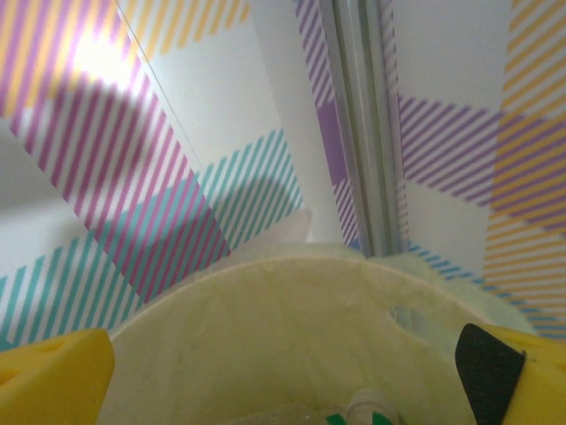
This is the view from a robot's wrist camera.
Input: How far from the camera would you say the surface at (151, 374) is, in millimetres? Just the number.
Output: 228
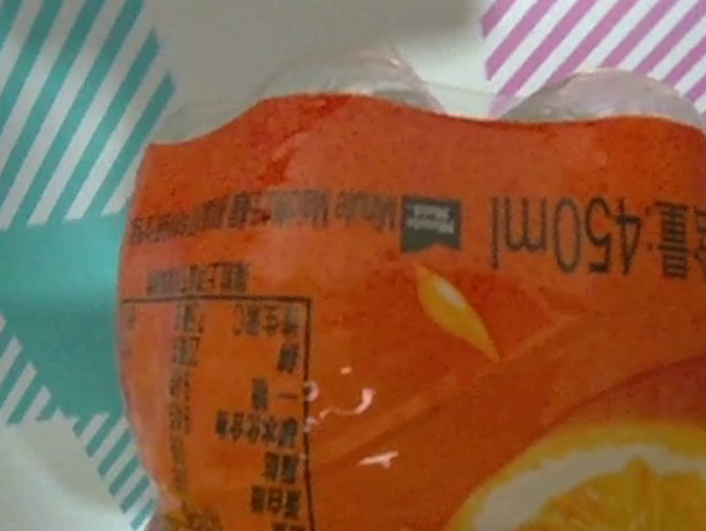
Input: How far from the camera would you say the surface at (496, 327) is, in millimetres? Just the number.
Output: 63
